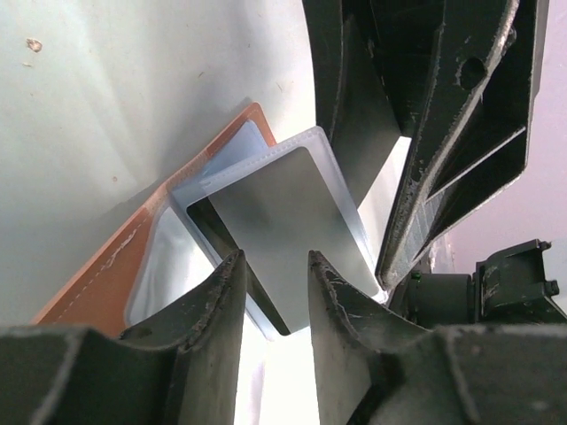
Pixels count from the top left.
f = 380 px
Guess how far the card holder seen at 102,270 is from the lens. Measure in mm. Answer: Roughly 127 mm.
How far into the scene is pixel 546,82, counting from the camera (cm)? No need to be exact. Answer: Roughly 54 cm.
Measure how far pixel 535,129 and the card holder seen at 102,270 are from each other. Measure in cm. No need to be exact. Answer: Roughly 64 cm.
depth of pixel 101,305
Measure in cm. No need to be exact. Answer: Roughly 13 cm.
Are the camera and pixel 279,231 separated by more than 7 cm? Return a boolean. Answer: True
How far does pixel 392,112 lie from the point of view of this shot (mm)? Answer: Roughly 181 mm.
